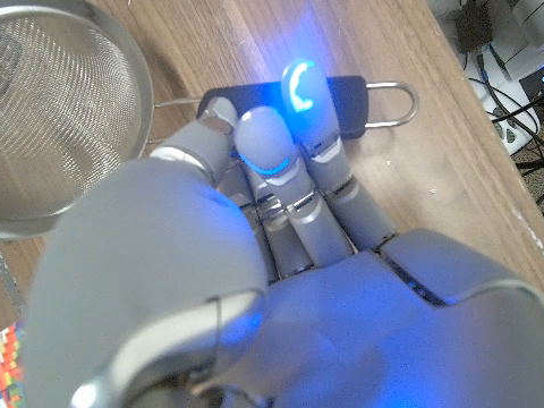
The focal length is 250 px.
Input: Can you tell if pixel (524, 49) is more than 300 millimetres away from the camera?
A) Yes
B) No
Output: A)
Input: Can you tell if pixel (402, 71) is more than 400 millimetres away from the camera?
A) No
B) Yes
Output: A)
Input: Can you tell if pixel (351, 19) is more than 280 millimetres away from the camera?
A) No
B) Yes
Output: A)
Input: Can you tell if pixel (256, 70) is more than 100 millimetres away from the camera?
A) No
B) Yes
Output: B)
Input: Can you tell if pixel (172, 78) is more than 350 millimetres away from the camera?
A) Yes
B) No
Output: B)
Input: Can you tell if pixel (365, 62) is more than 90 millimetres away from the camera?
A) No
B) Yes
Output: B)
